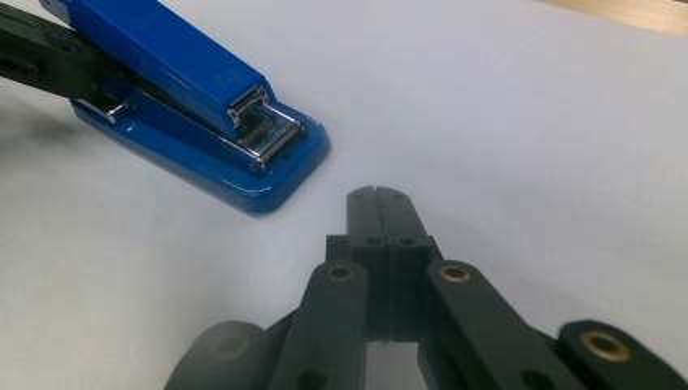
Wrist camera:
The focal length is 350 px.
### I'd like the distance from the camera to the spot at pixel <44, 73>.
~14.6 cm

### Is distance camera to the spot at pixel <93, 208> smaller than 9 cm?
no

### Let me check the distance from the spot at pixel <283, 44> to the spot at pixel <44, 73>.
~11.6 cm

### Which is farther from the spot the photo was taken from, the spot at pixel <617, 187> or the spot at pixel <283, 44>?
the spot at pixel <283, 44>

### Range to the spot at pixel <365, 160>?
~15.2 cm

### How far does the spot at pixel <278, 119> lie from the point of view of this shot?
~14.2 cm

### I want to know how far the spot at pixel <140, 171> is from the camera.
~15.3 cm

